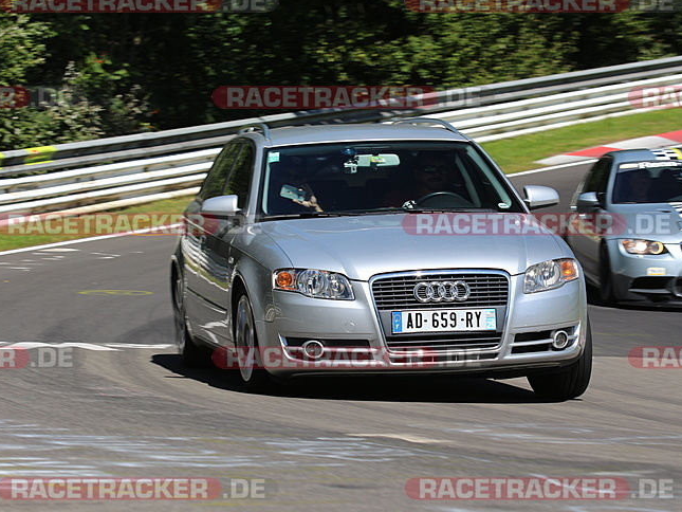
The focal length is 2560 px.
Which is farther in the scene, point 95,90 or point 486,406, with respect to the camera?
point 95,90

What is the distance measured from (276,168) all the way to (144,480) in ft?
21.8

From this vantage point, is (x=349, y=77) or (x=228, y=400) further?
(x=349, y=77)

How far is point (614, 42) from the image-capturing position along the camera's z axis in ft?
216

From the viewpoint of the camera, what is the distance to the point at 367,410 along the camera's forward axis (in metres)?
13.5

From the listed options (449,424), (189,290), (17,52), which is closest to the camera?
(449,424)

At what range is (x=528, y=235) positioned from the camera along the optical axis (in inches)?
581

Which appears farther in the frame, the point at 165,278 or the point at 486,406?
the point at 165,278

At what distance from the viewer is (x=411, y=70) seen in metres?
60.0

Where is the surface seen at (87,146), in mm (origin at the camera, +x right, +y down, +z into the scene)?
(-3905, -1684, 39416)

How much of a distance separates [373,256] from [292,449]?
288 cm

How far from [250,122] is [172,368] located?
912 inches

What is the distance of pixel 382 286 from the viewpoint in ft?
45.1

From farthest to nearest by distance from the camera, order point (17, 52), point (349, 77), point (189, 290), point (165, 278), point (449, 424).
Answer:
point (349, 77) > point (17, 52) > point (165, 278) > point (189, 290) > point (449, 424)

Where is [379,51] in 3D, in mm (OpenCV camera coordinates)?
(886, -4764, 59616)

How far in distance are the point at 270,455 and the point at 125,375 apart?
5.69 metres

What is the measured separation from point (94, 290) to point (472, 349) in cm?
1226

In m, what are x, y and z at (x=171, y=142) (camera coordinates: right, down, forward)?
(-2.75, -1.85, 41.60)

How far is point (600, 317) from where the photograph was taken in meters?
22.3

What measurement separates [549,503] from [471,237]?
5448 mm

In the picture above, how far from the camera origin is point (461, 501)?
9.22 m

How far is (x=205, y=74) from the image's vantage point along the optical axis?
2317 inches

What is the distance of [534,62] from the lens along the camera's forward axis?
201 feet
